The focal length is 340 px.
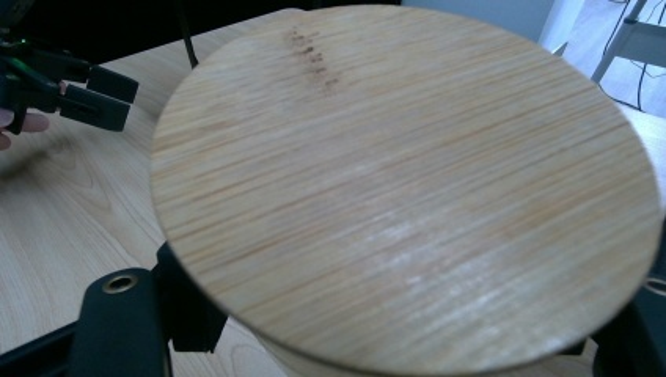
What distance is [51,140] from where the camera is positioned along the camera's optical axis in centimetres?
34.6

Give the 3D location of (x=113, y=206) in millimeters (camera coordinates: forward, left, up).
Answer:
(278, 179, -15)

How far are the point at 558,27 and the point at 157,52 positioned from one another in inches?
76.59

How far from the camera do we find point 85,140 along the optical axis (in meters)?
0.35

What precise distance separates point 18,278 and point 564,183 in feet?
1.03

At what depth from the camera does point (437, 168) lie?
0.216 feet

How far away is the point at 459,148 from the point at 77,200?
0.32 meters

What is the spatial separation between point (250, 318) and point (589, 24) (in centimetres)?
321.1

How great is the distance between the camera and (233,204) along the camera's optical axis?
2.41 inches

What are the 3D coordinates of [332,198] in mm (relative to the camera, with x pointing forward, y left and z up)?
(62, 0, -2)

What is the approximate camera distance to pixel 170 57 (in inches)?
19.51

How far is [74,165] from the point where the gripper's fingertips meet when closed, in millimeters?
325

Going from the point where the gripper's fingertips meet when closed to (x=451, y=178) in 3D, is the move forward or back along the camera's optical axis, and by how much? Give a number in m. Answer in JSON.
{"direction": "back", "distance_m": 0.048}

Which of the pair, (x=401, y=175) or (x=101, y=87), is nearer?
(x=401, y=175)

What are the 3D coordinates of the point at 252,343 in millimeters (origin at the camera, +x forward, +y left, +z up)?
(200, 47, -91)

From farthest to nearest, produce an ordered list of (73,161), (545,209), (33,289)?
(73,161) > (33,289) > (545,209)

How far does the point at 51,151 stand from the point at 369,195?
0.39 metres

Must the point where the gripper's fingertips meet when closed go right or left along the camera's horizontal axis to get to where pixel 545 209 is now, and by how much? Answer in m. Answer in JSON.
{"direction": "right", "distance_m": 0.030}

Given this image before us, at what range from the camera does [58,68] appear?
29.1 cm

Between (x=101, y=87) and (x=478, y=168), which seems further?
(x=101, y=87)

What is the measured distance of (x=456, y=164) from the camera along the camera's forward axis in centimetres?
6.7

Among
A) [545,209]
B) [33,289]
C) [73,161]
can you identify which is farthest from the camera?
[73,161]

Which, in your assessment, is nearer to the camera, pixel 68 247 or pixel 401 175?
pixel 401 175

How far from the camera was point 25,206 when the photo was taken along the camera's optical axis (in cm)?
28.0

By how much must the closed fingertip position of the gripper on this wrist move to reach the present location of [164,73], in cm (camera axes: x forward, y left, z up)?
(34.3, 23.5, 16.1)

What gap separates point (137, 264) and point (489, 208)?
0.24 m

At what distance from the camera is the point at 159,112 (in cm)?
38.3
